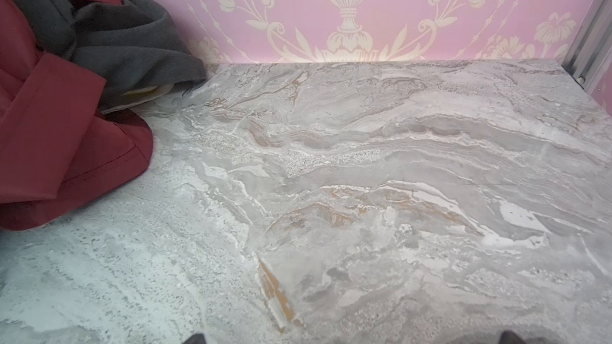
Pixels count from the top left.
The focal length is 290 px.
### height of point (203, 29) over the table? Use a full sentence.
Measured up from the table, point (203, 29) is at 30 millimetres.

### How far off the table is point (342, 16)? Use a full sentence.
Relative to the table, the height of point (342, 16) is 44 millimetres.

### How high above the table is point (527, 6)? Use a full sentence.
Measured up from the table, point (527, 6) is at 51 millimetres.

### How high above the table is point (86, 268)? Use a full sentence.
Measured up from the table, point (86, 268) is at 0 millimetres.

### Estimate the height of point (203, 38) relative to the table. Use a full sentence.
Relative to the table, the height of point (203, 38) is 18 millimetres.

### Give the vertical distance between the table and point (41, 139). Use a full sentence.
Point (41, 139) is 67 millimetres above the table.

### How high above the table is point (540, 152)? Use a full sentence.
Point (540, 152) is 0 millimetres above the table.

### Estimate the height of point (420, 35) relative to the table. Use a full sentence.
Measured up from the table, point (420, 35) is at 18 millimetres.

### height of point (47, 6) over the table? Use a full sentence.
Relative to the table, the height of point (47, 6) is 104 millimetres.

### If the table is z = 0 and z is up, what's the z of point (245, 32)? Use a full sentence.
Point (245, 32) is 26 millimetres above the table.

